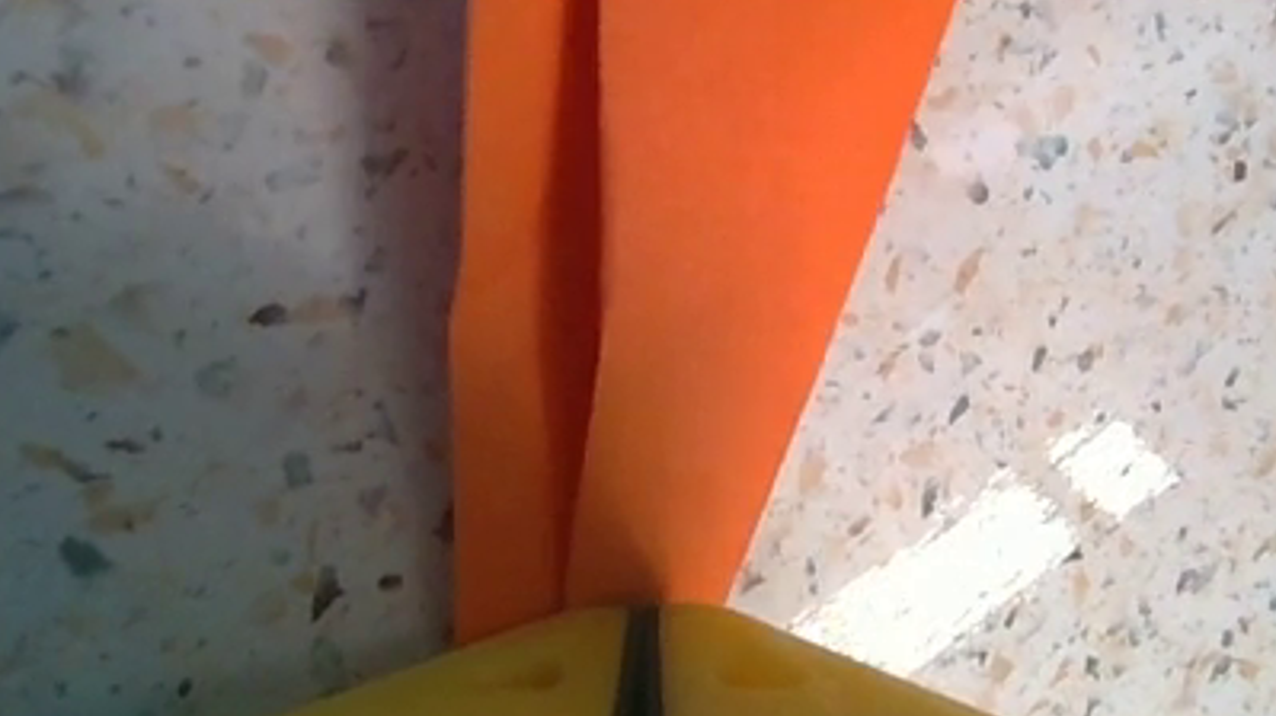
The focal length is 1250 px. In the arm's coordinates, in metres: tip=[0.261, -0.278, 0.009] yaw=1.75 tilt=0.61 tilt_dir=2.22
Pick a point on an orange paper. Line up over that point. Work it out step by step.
Orange paper: pixel (717, 17)
Where the gripper would land: (626, 652)
Error right in the picture ≈ 0.005 m
Error up in the picture ≈ 0.048 m
Picture right, in the arm's axes = (cos(yaw), sin(yaw)) = (cos(1.75), sin(1.75)) = (-0.178, 0.984)
Picture up, in the arm's axes = (-sin(yaw), cos(yaw)) = (-0.984, -0.178)
Move = error right * picture right + error up * picture up = 0.005 * (-0.178, 0.984) + 0.048 * (-0.984, -0.178) = (-0.048, -0.004) m
New position = tip + move = (0.261, -0.278) + (-0.048, -0.004) = (0.213, -0.282) m
Length of the move = sqrt((-0.048)^2 + (-0.004)^2) = 0.048 m
Already lined up (within 0.02 m)? 0.048 >= 0.02, so no
